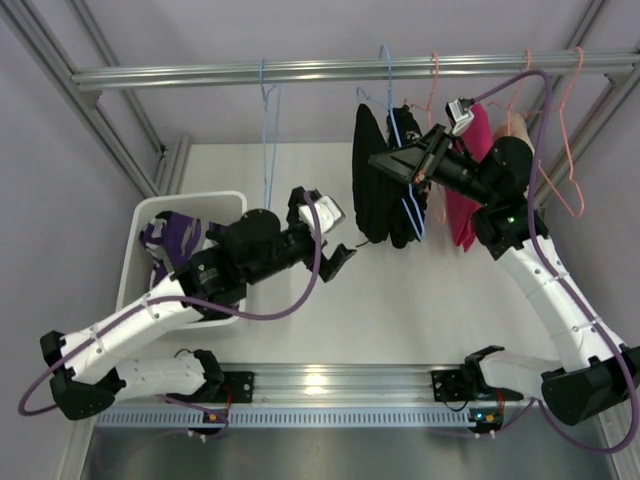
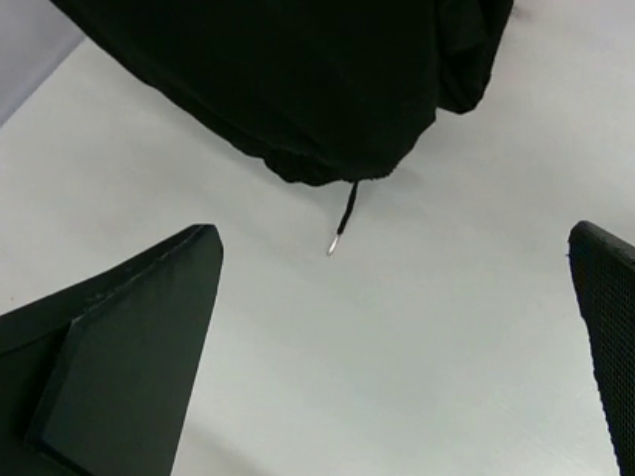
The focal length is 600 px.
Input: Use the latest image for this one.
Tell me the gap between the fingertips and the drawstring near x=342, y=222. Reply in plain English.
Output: The gap is 14.4 in.
